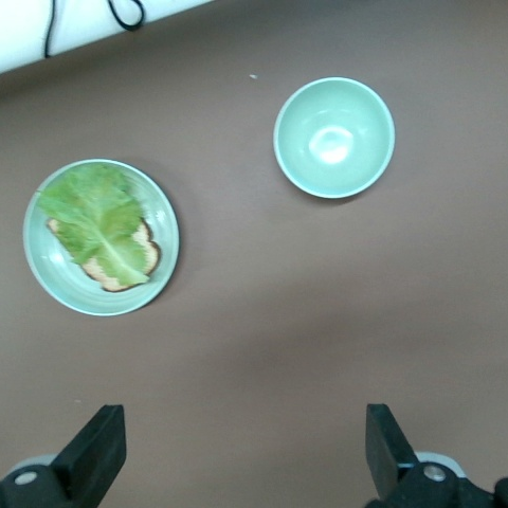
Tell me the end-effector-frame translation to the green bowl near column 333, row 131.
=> Right 0.086 m / up 0.188 m / forward 0.358 m
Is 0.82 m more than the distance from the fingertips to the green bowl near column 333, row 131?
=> Yes
